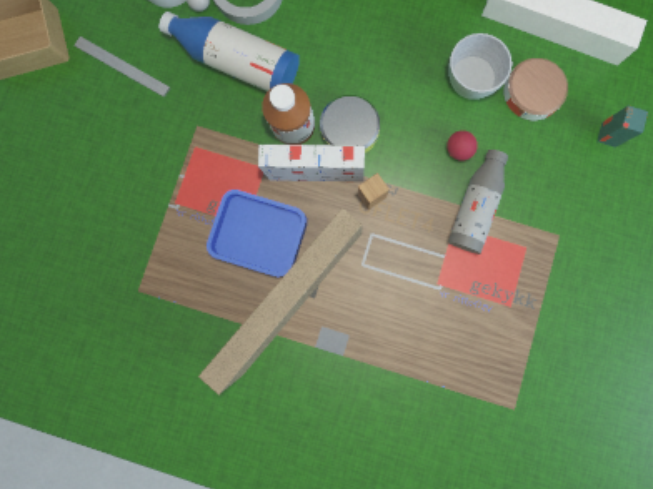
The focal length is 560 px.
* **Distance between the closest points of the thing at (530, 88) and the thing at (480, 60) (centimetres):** 0.8
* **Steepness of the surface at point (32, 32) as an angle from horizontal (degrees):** 0
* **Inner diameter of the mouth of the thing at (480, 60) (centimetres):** 8.0
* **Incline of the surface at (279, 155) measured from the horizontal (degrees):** 0
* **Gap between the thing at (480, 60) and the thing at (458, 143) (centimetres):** 4.9
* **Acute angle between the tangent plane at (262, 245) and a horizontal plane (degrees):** 0
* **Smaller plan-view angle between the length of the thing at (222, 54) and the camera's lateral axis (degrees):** 25
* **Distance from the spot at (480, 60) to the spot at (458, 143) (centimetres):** 14.6
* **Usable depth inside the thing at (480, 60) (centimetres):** 5.5
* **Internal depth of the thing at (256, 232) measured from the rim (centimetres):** 2.4
